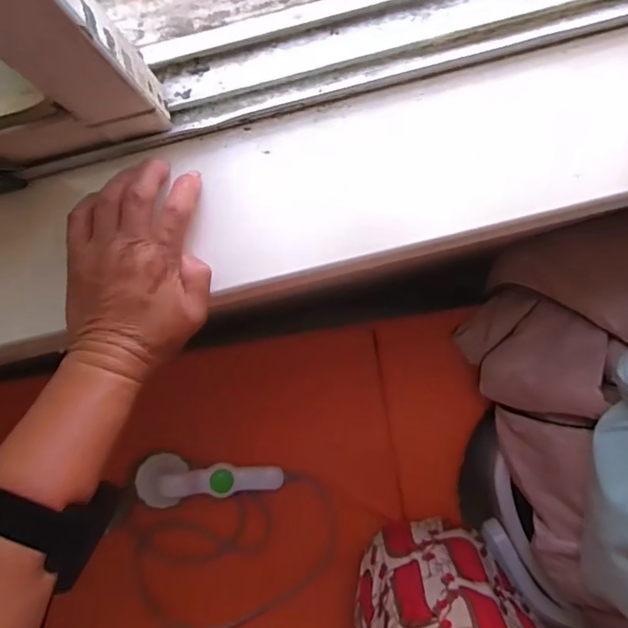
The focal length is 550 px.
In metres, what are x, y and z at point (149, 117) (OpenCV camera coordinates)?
(-0.106, -0.127, 0.349)

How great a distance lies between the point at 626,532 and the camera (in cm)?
52.4

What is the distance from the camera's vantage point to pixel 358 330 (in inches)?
30.34

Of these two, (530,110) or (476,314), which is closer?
(530,110)

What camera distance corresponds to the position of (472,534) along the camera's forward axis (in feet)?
2.37

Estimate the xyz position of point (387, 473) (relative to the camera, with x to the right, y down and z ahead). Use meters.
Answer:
(0.102, 0.222, 0.769)

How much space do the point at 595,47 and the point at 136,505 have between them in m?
0.77

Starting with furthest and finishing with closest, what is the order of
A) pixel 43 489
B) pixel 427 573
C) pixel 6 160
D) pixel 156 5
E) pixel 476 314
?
pixel 476 314 > pixel 427 573 > pixel 156 5 > pixel 6 160 > pixel 43 489

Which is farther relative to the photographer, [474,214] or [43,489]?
[474,214]

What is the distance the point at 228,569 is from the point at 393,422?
32.1cm

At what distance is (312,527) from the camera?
0.78 m

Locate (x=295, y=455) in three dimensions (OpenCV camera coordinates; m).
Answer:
(-0.026, 0.197, 0.774)

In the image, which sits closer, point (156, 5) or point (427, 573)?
point (156, 5)

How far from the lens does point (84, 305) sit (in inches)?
14.42

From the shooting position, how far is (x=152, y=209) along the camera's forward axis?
355 millimetres

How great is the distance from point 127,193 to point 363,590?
57.6 centimetres

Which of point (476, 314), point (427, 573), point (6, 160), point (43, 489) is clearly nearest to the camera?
point (43, 489)

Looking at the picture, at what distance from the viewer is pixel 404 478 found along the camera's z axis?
76.6 centimetres

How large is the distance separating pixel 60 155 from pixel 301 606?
2.269 ft

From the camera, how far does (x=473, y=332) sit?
74.0cm

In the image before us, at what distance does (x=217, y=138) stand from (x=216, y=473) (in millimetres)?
509

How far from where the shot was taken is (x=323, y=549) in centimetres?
78.6

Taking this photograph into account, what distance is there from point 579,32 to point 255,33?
0.23 m
